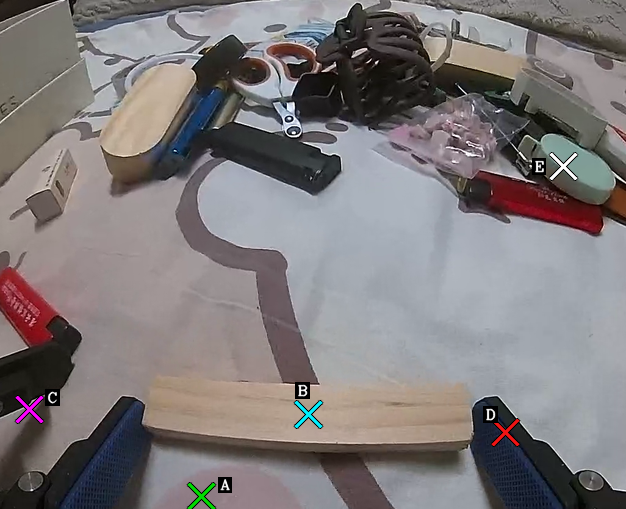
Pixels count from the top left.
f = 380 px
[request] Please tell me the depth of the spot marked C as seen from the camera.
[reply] Approximately 104 mm.
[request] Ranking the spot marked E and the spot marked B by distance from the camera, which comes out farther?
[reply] The spot marked E.
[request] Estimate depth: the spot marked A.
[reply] Approximately 87 mm.
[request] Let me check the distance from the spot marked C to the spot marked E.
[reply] Approximately 258 mm.
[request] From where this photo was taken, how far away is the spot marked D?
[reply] Approximately 80 mm.
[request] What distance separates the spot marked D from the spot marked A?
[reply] Approximately 85 mm.
